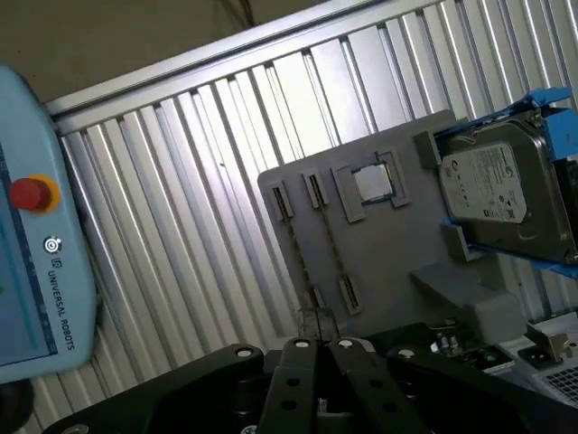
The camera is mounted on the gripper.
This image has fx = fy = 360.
**Question:** How far is the ram at pixel (332, 240) from where the picture was taken? Reply in plain English.
**Answer:** Looks like 35.6cm.

**Question:** Depth comparison between the surface at (498, 121) and the small square chip at pixel (372, 183): which is farther? Reply in plain English.
**Answer:** The small square chip at pixel (372, 183).

**Question:** Relative to the camera, is the surface at (564, 361) nearer than the surface at (237, 411)? Reply YES or NO.
**Answer:** NO

**Question:** Depth to the surface at (437, 61), please. Reply in plain English.
**Answer:** Its depth is about 35.4cm.

**Question:** What is the distance between the camera and the surface at (350, 227)? Reply in plain English.
**Answer:** Roughly 35.9cm.

